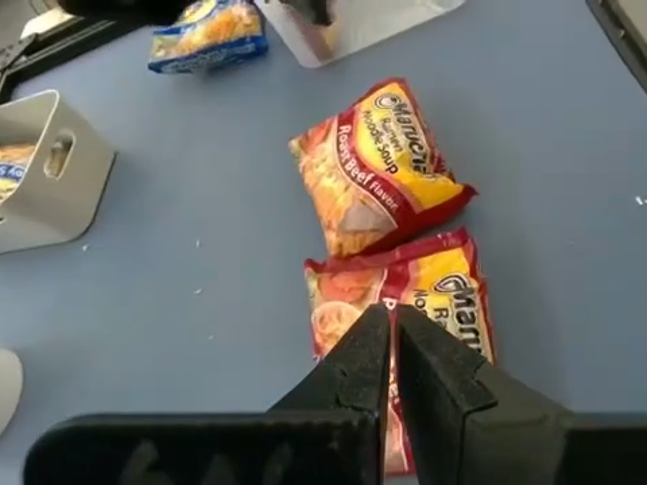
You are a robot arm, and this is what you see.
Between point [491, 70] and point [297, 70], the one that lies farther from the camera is point [297, 70].
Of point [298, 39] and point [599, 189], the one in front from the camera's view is point [599, 189].
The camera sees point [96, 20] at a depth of 65.8 cm.
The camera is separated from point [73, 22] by 66.7 cm.
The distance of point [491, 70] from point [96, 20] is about 59.1 cm.
